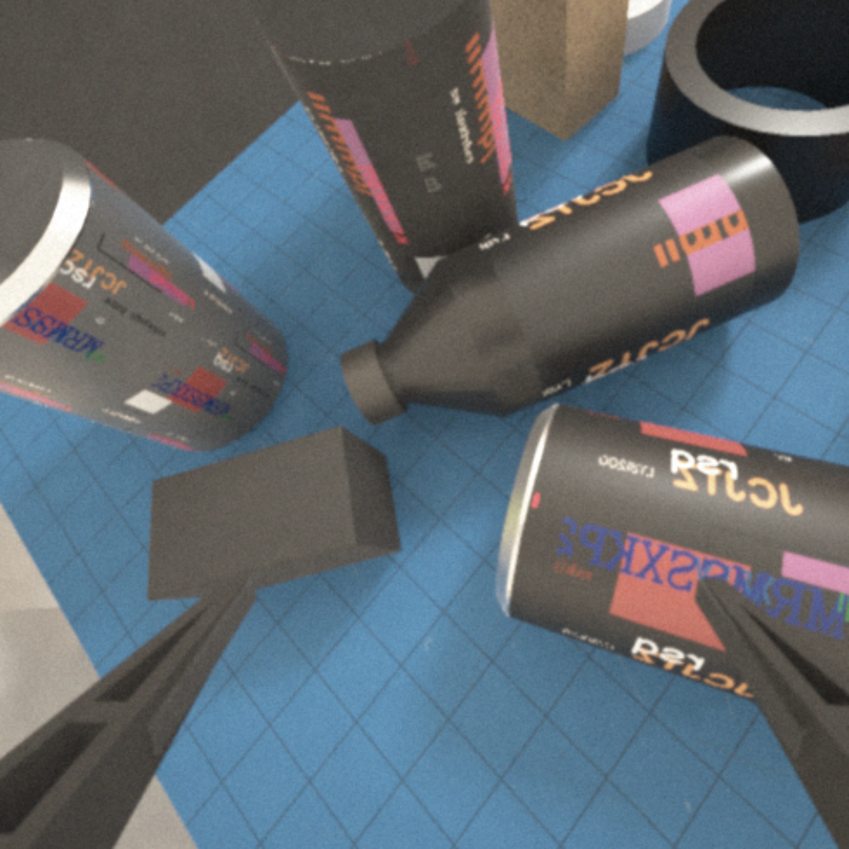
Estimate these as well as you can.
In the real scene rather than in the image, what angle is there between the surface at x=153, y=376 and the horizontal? 90 degrees
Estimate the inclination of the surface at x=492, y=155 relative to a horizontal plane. 90 degrees
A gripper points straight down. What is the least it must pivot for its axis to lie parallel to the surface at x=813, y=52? 0 degrees
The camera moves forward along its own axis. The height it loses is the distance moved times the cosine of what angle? 23 degrees
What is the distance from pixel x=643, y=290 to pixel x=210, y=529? 158 mm
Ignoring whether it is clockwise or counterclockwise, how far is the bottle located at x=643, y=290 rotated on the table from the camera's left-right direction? 19 degrees
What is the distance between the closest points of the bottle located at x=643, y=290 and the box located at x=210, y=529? 7 mm
